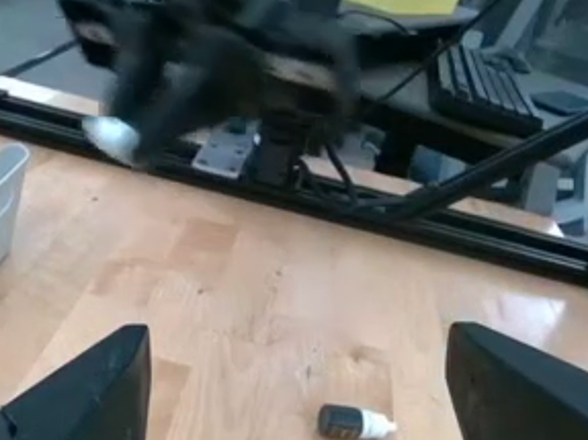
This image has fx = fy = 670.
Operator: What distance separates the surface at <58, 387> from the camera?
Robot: 79 mm.
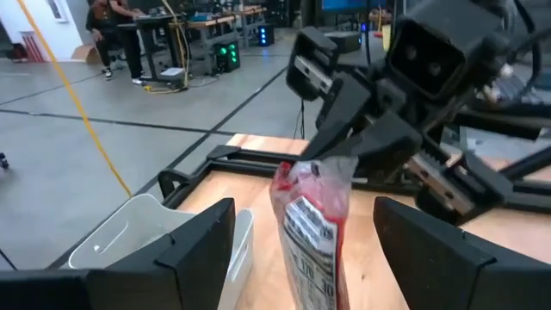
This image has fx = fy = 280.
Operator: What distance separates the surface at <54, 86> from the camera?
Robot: 4099 mm.
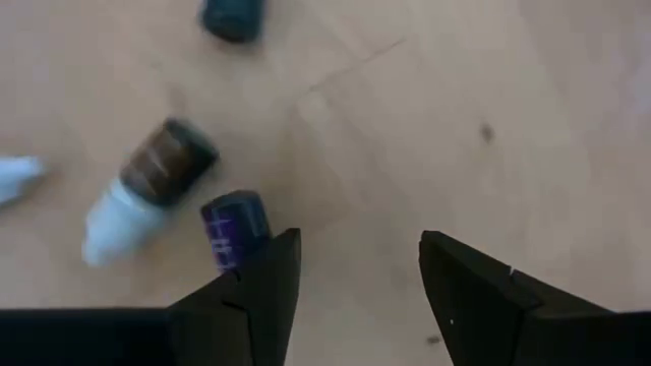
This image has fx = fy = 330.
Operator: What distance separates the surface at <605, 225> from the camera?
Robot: 144 mm.
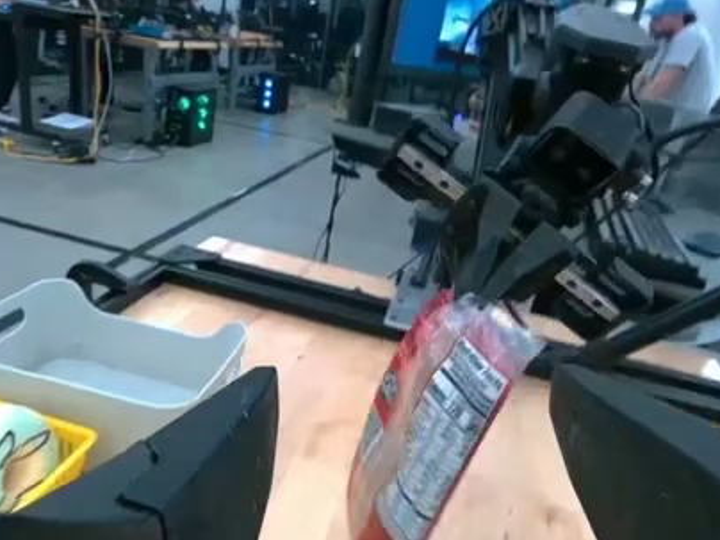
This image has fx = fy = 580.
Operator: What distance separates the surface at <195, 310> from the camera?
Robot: 664 mm.
